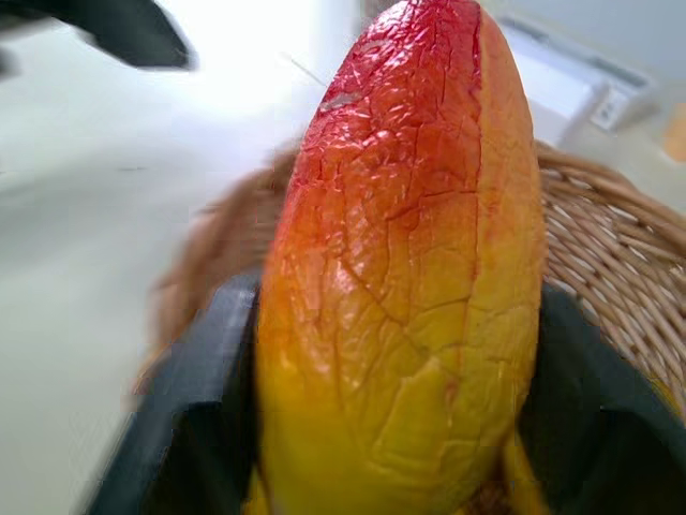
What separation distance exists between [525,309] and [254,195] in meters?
0.114

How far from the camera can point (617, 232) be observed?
0.169 m

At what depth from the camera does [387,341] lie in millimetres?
55

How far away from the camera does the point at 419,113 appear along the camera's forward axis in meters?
0.065

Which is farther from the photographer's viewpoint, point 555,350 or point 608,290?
point 608,290

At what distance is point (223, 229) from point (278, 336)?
89mm

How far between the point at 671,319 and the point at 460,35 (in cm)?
15.2

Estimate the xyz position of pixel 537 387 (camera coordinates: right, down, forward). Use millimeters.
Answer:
(31, 20, 65)

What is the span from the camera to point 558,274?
0.641ft

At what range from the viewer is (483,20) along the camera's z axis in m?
0.077

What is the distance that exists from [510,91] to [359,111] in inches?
1.09

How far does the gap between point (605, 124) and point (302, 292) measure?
41.2 cm

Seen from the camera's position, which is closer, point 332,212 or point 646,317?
point 332,212

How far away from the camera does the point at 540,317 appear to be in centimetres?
6.8

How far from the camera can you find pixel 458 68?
0.071m

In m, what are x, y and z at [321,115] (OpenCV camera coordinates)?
(-0.003, -0.025, 0.074)

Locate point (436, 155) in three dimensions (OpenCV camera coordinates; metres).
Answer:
(0.015, -0.015, 0.062)

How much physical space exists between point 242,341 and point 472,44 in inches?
2.51

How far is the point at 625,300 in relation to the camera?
175 mm

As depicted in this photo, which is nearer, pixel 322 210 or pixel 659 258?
pixel 322 210

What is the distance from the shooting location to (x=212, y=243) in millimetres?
137
